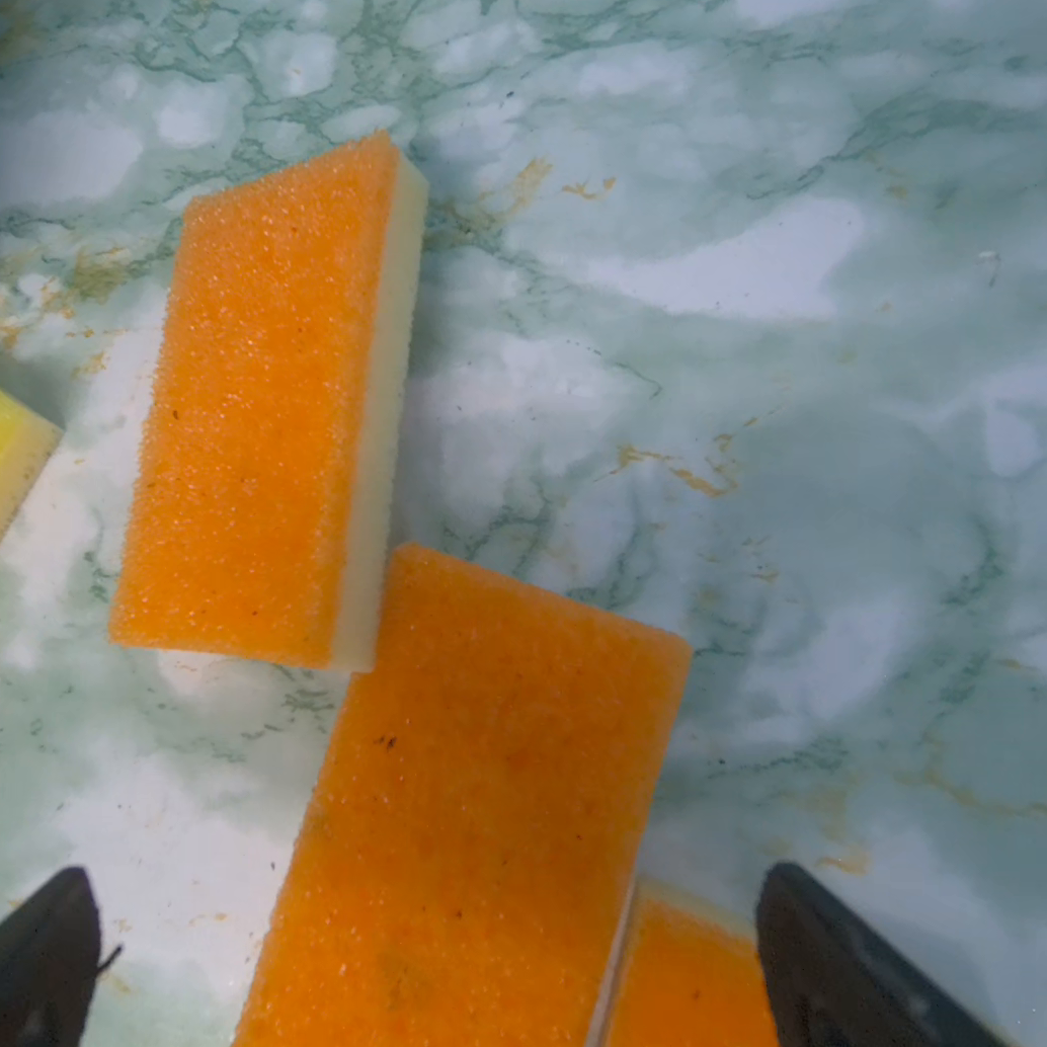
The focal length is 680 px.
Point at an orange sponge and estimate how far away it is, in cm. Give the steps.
Position in the image: (473, 829)
Edges: (303, 826), (619, 924)
Span in the image = √((619 − 303)² + (924 − 826)²) = 331 px
Actual span ≈ 6.6 cm
Distance from the camera = focal length × actual span ÷ span in the image = 680 × 6.6 ÷ 331 = 13.6 cm
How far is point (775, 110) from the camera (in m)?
0.176
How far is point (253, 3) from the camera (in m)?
0.226
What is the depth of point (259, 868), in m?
0.169
